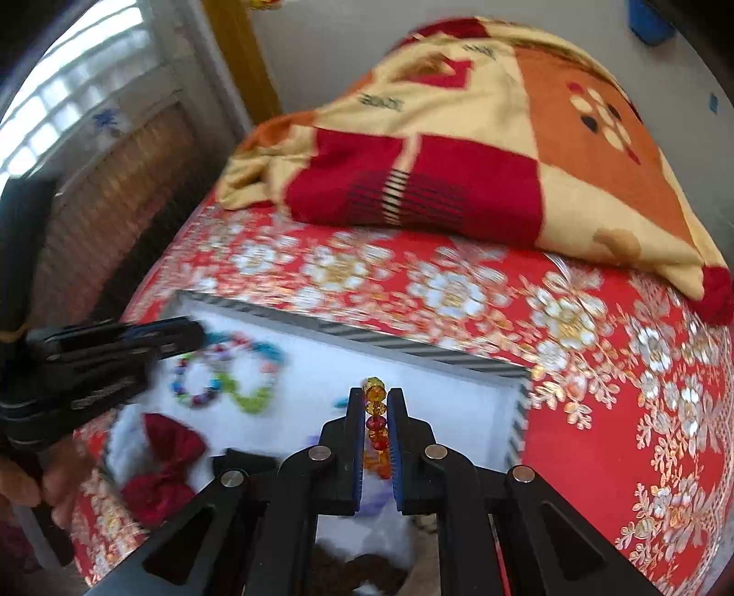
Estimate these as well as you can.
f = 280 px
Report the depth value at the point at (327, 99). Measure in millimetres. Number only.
510

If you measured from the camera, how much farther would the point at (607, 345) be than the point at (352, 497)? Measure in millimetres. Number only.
113

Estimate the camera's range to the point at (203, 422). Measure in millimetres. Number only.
206

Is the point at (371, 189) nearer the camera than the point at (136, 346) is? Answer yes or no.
no

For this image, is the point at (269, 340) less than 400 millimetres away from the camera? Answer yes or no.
yes

